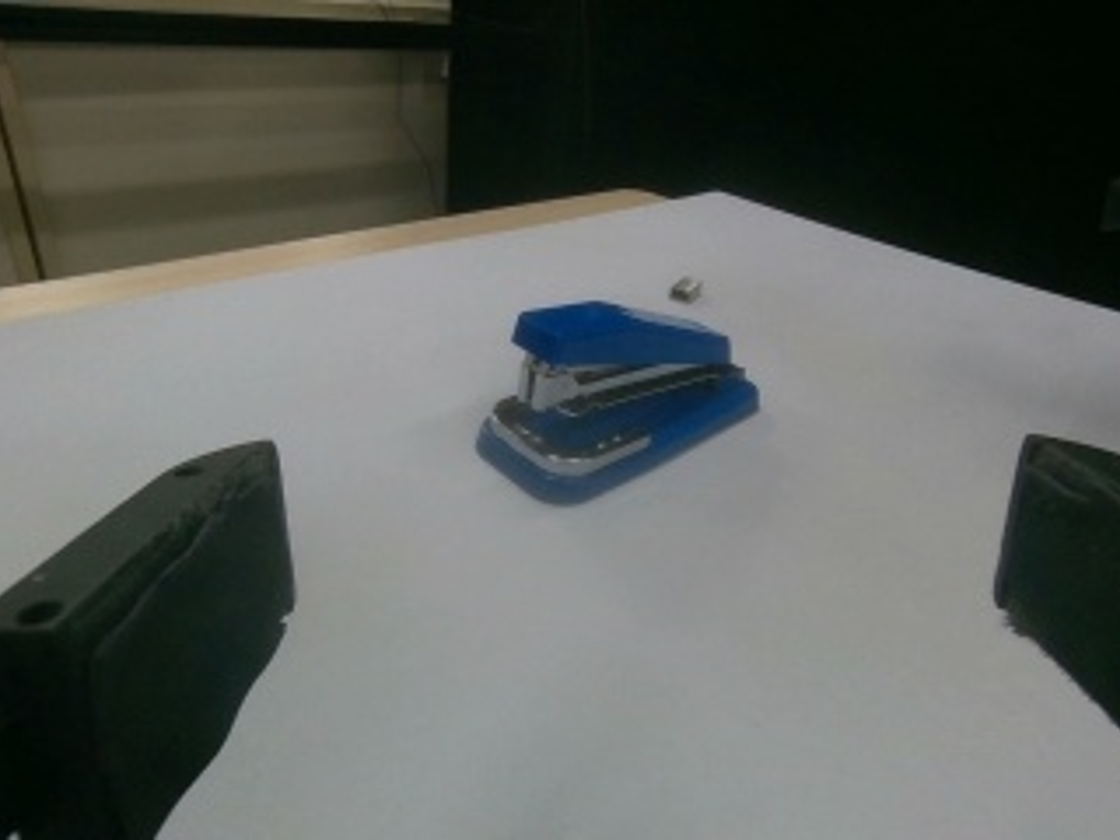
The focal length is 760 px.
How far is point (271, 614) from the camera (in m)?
0.08
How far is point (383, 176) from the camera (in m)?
1.79
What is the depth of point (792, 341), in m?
0.44
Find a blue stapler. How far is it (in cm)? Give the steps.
Position in the image: (635, 390)
Endpoints: (478, 450), (702, 328)
Apparent size = sqrt((702 - 478)**2 + (450 - 328)**2) = 255 px
True size ~ 10.7 cm
Distance from the camera = focal length * true size / apparent size = 760 * 10.7 / 255 = 31.9 cm
